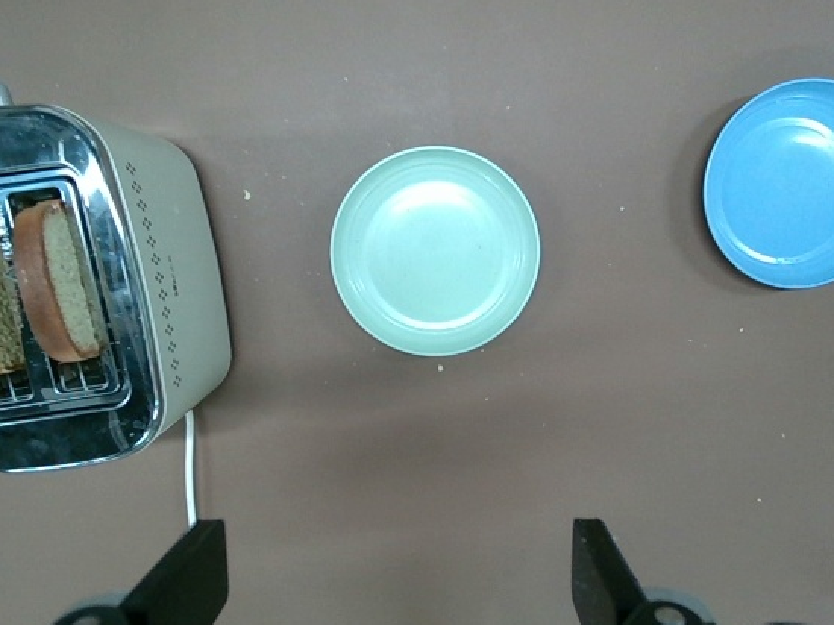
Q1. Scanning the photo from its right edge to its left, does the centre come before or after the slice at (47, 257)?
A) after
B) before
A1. B

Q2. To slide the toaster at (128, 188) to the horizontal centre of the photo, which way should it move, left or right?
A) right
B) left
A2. A

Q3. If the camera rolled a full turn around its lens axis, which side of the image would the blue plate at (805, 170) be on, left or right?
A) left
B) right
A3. B

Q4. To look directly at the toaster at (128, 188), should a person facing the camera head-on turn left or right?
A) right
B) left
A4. A

